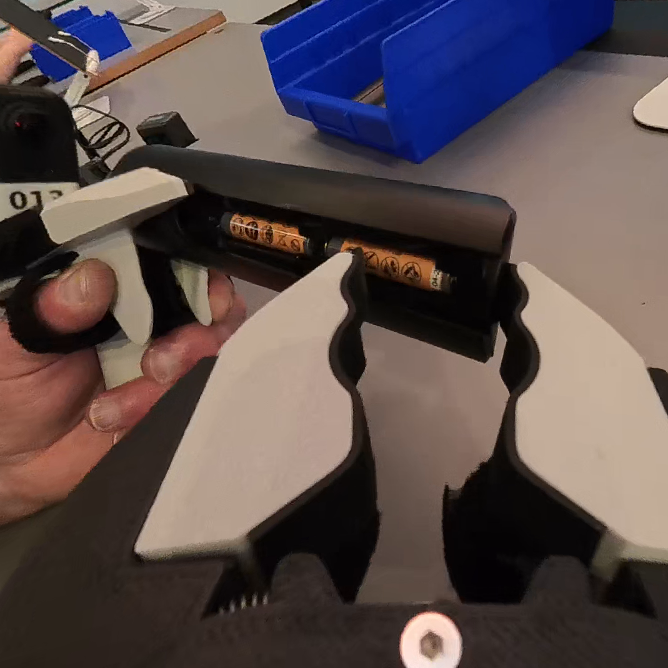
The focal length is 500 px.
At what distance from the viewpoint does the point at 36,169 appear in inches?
11.20

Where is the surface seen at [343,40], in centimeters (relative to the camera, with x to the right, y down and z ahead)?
(1.4, -31.2, 51.6)

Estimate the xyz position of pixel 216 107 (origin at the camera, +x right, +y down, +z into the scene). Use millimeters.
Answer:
(-207, -434, 980)

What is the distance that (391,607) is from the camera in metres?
0.055

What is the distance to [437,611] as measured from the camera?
0.176ft

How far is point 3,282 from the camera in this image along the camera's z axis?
0.250 meters

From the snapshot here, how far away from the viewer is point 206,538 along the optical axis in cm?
6.9

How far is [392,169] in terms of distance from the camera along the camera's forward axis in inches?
16.40

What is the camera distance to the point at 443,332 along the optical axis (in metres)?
0.135

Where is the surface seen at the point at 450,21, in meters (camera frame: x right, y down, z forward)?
(0.087, -0.231, 0.343)

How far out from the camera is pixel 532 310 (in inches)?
3.94

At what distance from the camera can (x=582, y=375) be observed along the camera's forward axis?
0.082 m
